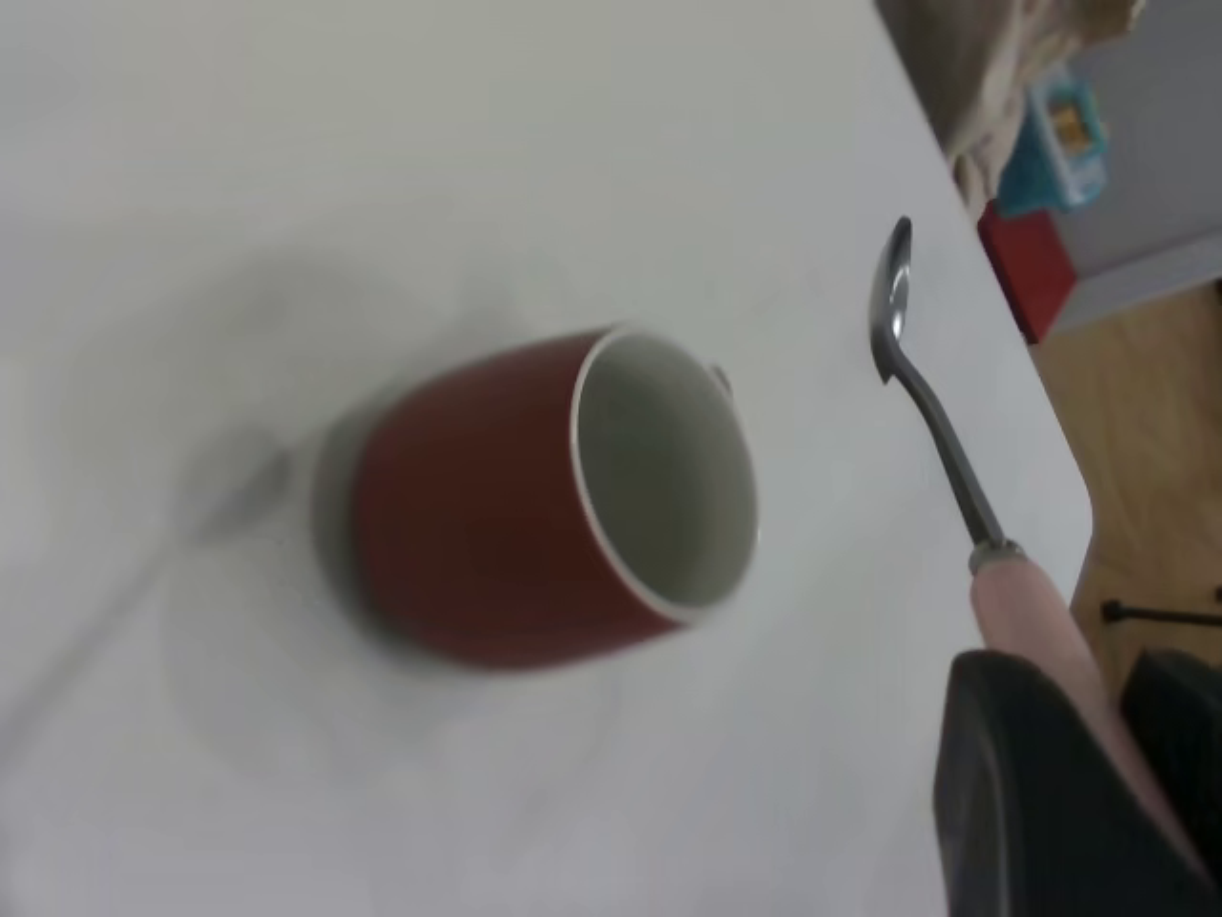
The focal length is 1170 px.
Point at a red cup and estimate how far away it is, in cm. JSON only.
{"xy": [554, 497], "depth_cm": 27.8}
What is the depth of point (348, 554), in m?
0.33
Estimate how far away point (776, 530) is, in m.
0.51
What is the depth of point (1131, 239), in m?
1.55
